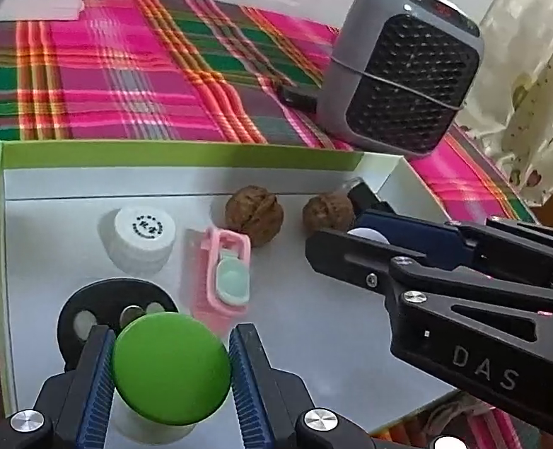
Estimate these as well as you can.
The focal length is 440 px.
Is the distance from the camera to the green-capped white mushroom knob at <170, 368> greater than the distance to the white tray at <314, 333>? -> No
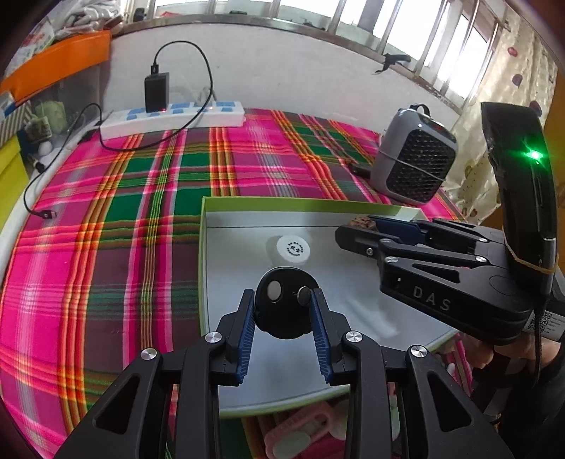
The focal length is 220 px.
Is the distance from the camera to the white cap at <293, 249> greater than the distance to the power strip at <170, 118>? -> No
